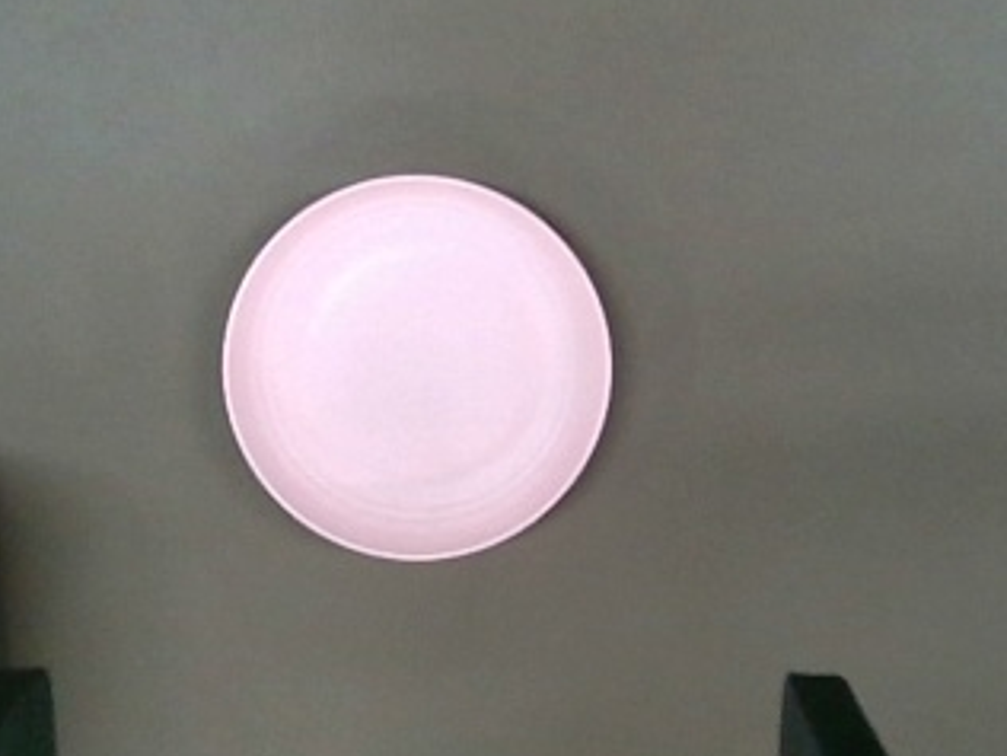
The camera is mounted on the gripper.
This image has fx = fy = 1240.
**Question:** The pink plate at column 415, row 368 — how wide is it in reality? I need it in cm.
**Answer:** 20.3

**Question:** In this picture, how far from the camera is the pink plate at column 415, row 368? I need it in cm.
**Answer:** 65.6

